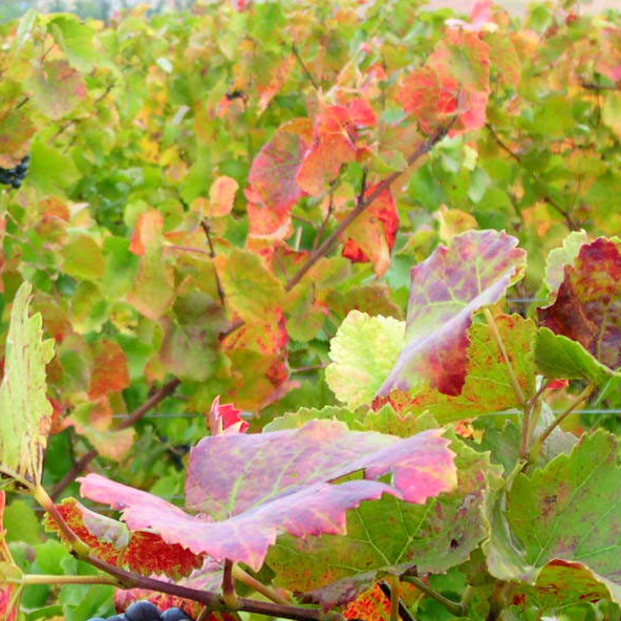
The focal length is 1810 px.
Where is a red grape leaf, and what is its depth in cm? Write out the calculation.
Pixel: (281, 487)
Edge pixels: (83, 493), (453, 457)
Span in pixels = √((453 − 83)² + (493 − 457)²) = 372 px
Actual span ≈ 15.5 cm
Distance = focal length × actual span ÷ span in pixels = 1810 × 15.5 ÷ 372 = 75.4 cm
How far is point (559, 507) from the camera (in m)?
0.828
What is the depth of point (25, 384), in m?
0.826
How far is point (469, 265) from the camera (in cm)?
87.6
